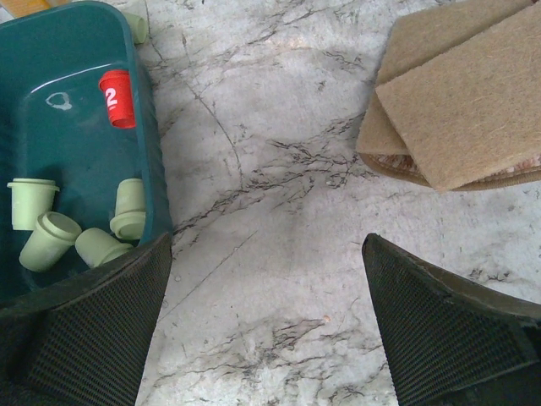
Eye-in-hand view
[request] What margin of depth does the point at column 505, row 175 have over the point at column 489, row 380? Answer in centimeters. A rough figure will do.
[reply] 14cm.
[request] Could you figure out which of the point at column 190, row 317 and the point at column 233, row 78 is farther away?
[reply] The point at column 233, row 78.
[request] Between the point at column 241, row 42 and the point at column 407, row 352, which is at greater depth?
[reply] The point at column 241, row 42.
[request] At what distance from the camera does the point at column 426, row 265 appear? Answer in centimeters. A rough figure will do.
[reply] 11cm.
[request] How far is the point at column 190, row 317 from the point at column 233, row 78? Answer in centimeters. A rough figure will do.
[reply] 22cm.
